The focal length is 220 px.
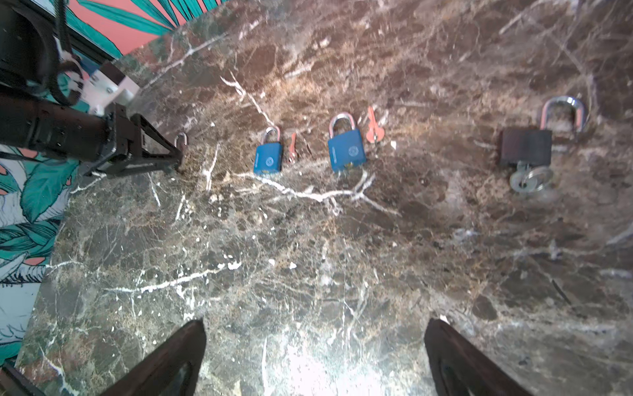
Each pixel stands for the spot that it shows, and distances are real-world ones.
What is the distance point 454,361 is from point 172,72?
1.949 ft

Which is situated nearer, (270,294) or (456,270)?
(456,270)

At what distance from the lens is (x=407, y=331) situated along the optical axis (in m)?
0.191

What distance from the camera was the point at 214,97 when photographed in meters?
0.379

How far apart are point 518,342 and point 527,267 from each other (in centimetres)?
5.2

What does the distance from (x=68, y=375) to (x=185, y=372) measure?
52.3cm

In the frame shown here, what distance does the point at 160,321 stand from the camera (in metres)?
0.316

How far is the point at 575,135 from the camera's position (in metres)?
0.174

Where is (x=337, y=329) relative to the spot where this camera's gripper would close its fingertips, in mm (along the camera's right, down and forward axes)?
(24, 62, 121)

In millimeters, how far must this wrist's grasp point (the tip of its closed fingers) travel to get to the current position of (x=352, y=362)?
143

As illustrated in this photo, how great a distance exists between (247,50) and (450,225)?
38.7 cm

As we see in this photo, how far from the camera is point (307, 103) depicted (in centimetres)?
29.2

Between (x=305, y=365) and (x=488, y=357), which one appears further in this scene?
(x=305, y=365)

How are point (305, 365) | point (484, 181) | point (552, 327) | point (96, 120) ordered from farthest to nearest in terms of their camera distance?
point (96, 120), point (305, 365), point (484, 181), point (552, 327)

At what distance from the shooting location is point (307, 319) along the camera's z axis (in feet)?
0.753

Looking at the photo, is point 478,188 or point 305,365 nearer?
point 478,188

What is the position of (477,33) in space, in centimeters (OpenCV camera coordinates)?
(16.3, -16.1, 22.2)

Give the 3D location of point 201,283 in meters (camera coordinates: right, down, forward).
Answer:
(-0.151, 0.099, 0.299)

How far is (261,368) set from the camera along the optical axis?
23.8 cm

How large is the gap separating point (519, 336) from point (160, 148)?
0.466 metres

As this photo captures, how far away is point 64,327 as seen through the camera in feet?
1.368

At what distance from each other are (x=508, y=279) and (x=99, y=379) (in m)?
0.551

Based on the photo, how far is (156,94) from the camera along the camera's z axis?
46.6 cm

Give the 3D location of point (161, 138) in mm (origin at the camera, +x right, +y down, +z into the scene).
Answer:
(-234, -96, 340)

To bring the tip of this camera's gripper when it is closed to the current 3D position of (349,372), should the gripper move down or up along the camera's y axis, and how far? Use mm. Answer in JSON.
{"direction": "down", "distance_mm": 92}

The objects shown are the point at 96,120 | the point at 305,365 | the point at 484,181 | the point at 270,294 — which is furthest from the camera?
the point at 96,120

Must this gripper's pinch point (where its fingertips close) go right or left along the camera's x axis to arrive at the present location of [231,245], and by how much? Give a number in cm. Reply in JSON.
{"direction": "left", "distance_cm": 10.8}
